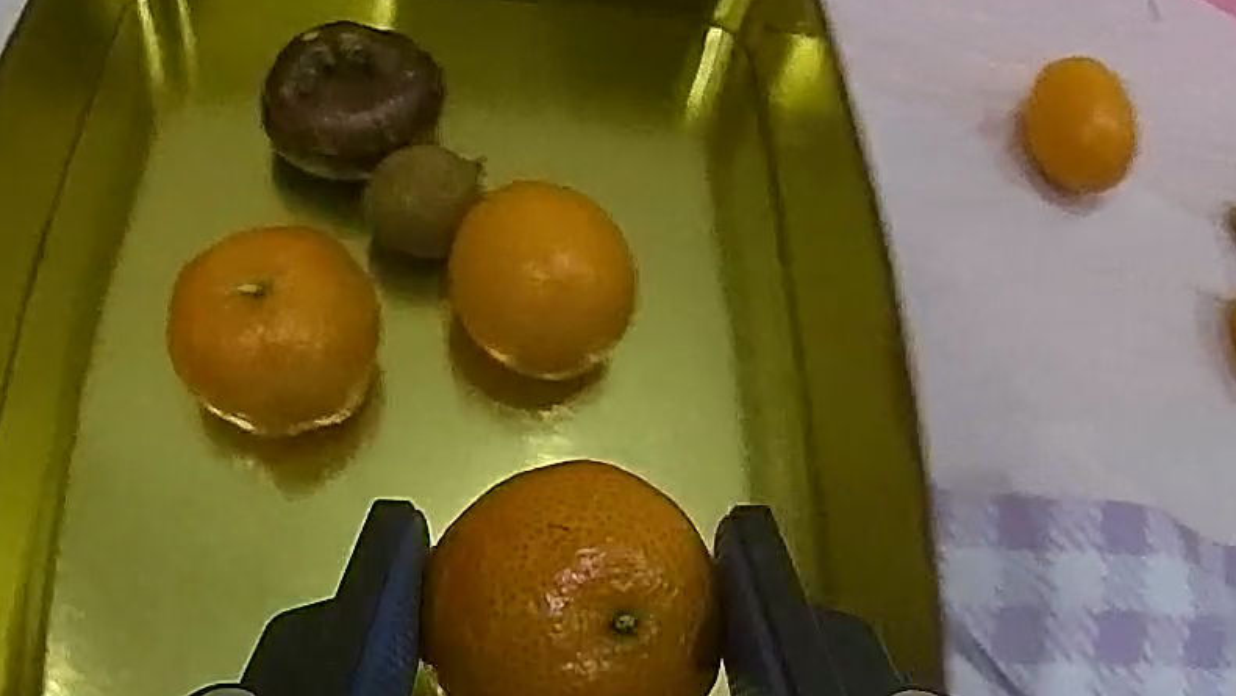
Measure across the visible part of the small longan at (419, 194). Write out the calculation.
Actual span ≈ 2.5 cm
Edges: (392, 251), (443, 147)
Span in the image = √((443 - 392)² + (251 - 147)²) = 116 px
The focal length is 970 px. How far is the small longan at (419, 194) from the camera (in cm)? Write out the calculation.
Depth = focal length × actual span / span in the image = 970 × 2.5 / 116 = 20.9 cm
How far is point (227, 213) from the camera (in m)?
0.21
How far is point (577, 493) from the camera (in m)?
0.11
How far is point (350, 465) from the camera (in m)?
0.19
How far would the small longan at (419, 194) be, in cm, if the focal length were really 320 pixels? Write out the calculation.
Depth = focal length × actual span / span in the image = 320 × 2.5 / 116 = 6.9 cm
